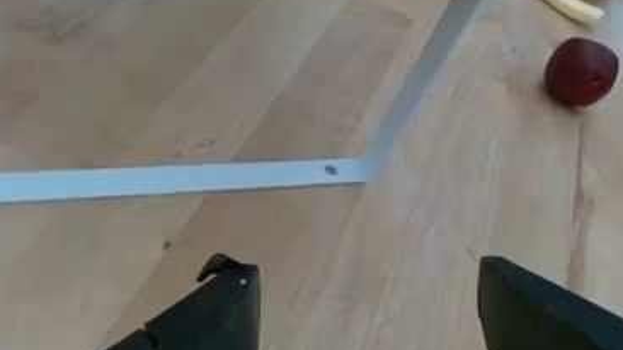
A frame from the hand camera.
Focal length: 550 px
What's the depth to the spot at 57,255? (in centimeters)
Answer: Around 21.9 centimeters.
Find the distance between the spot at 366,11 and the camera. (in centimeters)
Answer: Around 38.9 centimeters.
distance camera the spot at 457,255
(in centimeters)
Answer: It's about 27.9 centimeters away.
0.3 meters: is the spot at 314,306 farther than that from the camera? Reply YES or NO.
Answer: NO
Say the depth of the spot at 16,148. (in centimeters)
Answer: The camera is 24.3 centimeters from the spot at 16,148.
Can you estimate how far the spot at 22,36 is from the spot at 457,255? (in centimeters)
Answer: Roughly 24.9 centimeters.
